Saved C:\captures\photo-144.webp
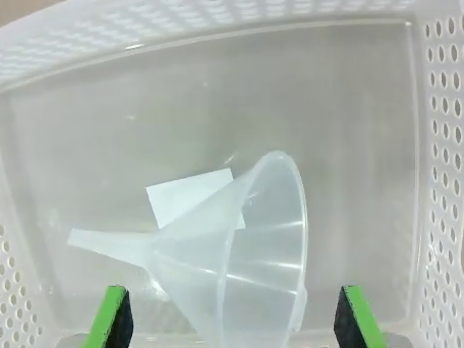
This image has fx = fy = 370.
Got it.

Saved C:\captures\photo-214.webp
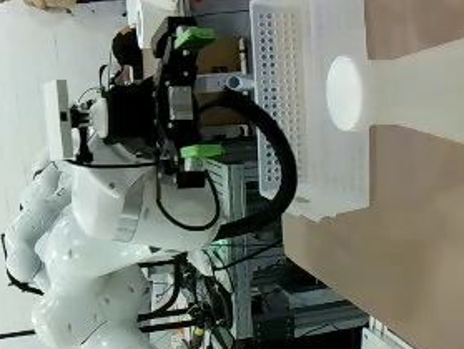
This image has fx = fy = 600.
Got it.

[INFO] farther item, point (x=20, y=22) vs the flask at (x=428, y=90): point (x=20, y=22)
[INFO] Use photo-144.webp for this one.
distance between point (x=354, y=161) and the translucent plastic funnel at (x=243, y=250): 8.3 cm
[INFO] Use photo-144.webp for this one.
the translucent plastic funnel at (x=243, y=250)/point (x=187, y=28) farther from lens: the translucent plastic funnel at (x=243, y=250)
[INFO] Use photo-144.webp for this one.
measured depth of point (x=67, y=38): 14.4 cm
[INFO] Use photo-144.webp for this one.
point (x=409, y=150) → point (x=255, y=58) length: 9.7 cm
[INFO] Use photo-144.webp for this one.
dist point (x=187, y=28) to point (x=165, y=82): 3.4 cm
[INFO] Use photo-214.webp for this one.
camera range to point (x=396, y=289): 67.9 cm
